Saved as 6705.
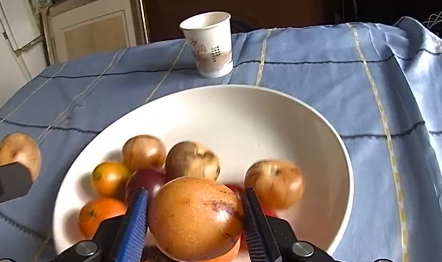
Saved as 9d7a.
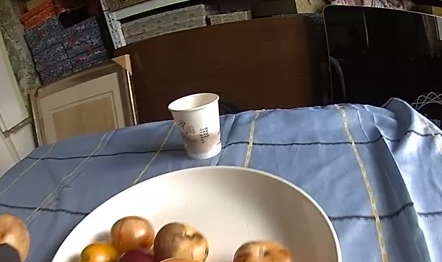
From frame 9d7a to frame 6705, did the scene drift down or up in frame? up
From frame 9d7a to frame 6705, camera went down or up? down
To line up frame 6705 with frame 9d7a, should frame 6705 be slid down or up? down
